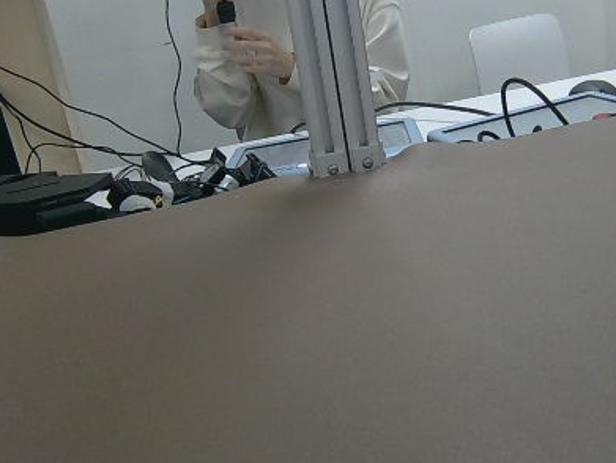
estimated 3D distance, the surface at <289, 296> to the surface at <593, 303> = 18.1 cm
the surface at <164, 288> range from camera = 51.0 cm
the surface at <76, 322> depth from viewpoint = 48.3 cm
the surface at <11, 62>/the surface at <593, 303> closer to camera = The surface at <593, 303>
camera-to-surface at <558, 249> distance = 45.4 cm
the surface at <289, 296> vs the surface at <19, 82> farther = The surface at <19, 82>
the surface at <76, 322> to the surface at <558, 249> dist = 31.0 cm
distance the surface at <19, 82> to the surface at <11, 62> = 3.4 cm
